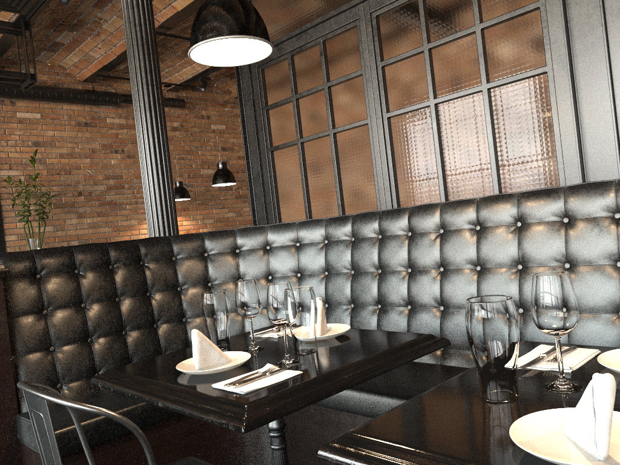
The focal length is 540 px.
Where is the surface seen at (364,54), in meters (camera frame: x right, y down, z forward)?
(0.32, -1.06, 3.22)

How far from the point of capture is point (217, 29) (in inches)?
67.0

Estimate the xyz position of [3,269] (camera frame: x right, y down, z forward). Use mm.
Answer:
(-1321, 158, 2313)

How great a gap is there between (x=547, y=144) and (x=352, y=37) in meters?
1.40

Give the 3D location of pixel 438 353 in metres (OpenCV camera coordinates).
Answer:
(0.57, 0.54, 2.38)

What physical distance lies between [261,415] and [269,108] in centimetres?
295

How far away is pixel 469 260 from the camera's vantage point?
2313 millimetres

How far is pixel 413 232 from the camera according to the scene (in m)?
2.56

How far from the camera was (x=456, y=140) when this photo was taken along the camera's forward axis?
286cm

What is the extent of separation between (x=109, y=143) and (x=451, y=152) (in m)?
5.85

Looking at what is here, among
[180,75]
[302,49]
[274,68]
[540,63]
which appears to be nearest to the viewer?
[540,63]

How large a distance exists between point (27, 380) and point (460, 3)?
2.77m

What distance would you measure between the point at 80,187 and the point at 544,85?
6212 mm

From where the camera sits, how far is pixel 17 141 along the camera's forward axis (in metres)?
6.65

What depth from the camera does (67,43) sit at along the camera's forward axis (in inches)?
253

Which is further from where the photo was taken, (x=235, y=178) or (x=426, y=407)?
(x=235, y=178)

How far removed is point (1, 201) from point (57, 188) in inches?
26.6

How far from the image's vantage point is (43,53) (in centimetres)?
665

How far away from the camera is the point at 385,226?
2.66 m

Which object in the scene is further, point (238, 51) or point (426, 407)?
point (238, 51)

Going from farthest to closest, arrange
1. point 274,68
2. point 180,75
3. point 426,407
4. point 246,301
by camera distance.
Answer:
point 180,75 → point 274,68 → point 246,301 → point 426,407

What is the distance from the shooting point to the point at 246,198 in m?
9.03

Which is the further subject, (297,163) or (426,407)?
(297,163)
